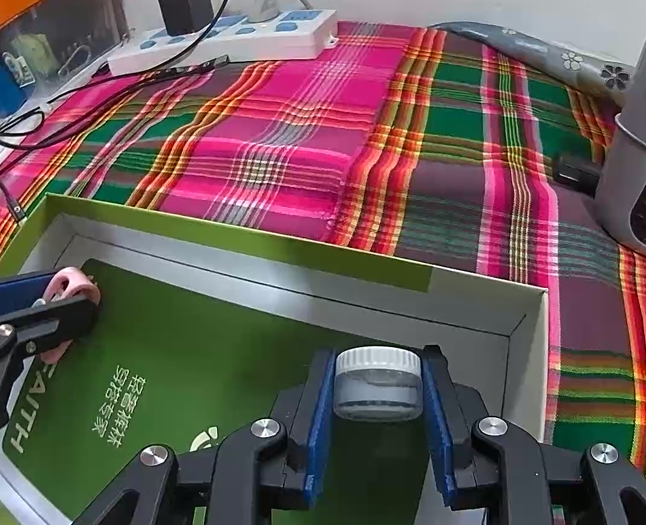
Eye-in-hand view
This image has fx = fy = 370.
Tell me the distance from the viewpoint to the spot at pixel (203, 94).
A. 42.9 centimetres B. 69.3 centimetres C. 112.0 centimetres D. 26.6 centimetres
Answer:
D
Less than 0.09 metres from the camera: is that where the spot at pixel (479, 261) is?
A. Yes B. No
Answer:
B
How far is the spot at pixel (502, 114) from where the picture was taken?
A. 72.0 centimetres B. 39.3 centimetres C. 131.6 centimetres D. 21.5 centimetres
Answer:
D
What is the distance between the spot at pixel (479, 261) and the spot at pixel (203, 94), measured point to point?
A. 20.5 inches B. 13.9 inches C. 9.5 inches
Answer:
C
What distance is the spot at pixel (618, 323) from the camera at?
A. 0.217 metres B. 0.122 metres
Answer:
B
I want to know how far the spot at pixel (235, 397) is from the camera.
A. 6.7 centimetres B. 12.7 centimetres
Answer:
B
